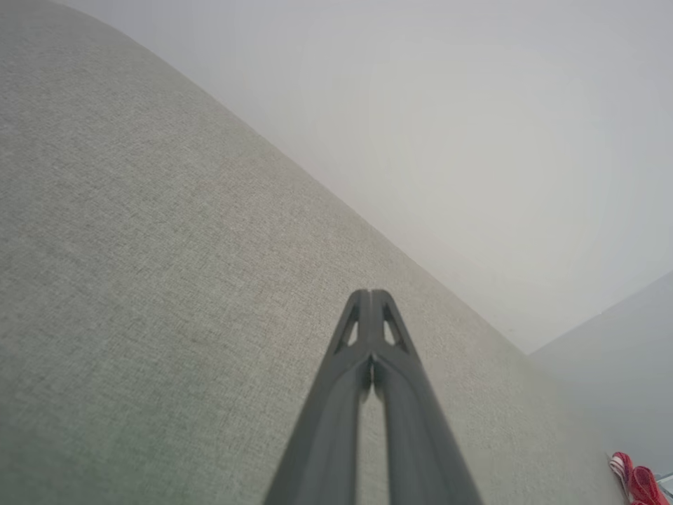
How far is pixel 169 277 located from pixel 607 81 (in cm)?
65.6

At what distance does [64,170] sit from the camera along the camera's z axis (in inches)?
8.82

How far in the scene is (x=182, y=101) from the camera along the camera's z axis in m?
0.376

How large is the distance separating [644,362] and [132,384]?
44.35 inches

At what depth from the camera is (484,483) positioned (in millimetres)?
254

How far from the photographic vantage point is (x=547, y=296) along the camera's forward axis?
0.711 metres

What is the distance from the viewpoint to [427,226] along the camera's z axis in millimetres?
668

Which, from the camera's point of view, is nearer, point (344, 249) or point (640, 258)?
point (344, 249)

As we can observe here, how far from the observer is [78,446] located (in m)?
0.142

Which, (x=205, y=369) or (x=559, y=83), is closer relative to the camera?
(x=205, y=369)

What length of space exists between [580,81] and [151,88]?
59.0 cm

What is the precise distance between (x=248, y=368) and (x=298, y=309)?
0.065 metres

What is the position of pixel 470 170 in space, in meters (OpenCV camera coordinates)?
(0.243, -0.150, 0.599)

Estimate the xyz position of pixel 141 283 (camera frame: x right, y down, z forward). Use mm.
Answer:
(-108, 18, 202)

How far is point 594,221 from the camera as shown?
0.612m

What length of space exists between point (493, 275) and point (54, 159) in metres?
0.710

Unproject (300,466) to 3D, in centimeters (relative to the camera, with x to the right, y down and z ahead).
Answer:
(-0.6, 3.5, 5.5)

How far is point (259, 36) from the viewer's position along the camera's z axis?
548 mm

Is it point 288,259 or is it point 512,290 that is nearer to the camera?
point 288,259

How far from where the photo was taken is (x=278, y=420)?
195 mm

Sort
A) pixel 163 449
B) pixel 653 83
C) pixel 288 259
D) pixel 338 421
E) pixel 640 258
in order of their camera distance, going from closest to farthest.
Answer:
pixel 338 421, pixel 163 449, pixel 288 259, pixel 653 83, pixel 640 258

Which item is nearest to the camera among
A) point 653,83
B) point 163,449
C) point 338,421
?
point 338,421

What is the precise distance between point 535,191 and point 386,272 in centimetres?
40.0
